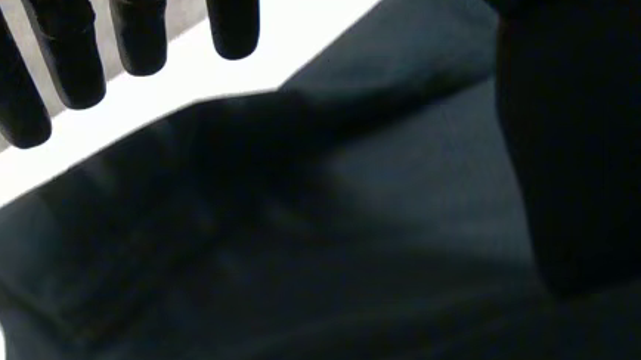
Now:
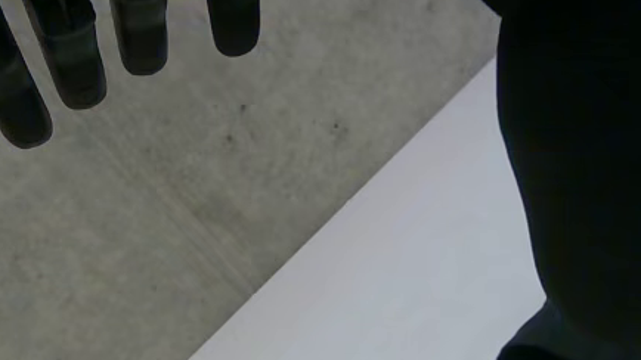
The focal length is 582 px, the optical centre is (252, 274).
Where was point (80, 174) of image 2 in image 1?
out of view
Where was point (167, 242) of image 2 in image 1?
out of view
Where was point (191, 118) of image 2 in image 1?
out of view
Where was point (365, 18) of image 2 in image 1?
out of view
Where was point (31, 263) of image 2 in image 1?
out of view
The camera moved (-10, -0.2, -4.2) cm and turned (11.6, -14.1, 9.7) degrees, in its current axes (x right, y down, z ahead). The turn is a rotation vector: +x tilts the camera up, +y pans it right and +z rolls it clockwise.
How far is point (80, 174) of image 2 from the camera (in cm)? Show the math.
Match in image 1: out of view, so can't triangulate
Estimated depth ≈ 61.3 cm
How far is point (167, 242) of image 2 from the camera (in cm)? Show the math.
Match in image 1: out of view, so can't triangulate
Estimated depth ≈ 65.0 cm
